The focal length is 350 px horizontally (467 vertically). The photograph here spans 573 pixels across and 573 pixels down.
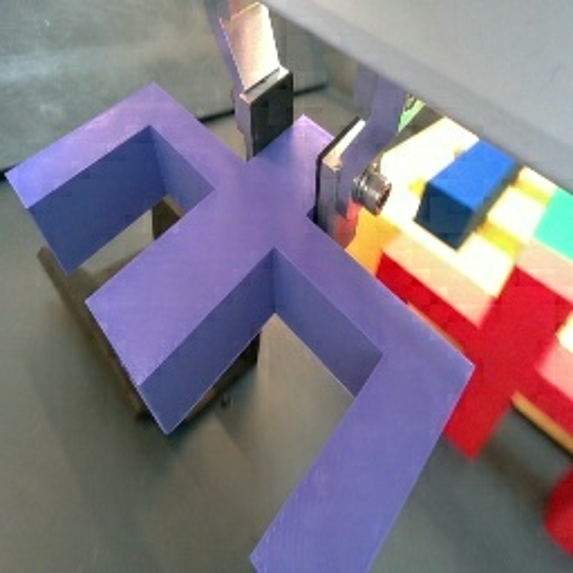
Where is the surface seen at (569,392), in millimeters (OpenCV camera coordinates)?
(141, 39, 169)

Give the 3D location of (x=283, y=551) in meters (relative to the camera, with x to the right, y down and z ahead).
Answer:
(0.001, 0.047, 0.081)

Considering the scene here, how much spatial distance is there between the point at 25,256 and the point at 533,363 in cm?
34.0

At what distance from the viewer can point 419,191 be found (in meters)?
0.304

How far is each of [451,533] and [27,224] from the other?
34.8 cm

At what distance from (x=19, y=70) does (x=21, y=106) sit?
2.7 cm

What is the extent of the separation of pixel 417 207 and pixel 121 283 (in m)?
0.243

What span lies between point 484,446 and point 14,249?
0.357m

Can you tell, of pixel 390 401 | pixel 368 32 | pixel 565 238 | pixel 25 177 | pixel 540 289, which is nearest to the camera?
pixel 368 32

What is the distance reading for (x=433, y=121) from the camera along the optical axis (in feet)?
1.666

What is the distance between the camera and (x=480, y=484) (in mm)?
209

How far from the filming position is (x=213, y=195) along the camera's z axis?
13.1cm

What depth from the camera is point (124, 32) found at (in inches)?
15.63

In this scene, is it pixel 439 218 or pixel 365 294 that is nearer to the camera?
pixel 365 294

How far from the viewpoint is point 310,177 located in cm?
13.5

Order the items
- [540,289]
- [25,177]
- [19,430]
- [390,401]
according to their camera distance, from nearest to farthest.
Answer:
[390,401]
[25,177]
[540,289]
[19,430]

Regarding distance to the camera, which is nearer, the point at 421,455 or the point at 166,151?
the point at 421,455

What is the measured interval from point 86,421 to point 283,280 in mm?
145

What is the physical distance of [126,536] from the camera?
0.548 feet

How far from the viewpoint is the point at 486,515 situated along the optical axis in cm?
19.8

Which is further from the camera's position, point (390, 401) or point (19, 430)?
point (19, 430)

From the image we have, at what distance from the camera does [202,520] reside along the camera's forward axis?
176mm

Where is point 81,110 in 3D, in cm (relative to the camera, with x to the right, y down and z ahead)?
(-20.5, -13.6, 35.8)
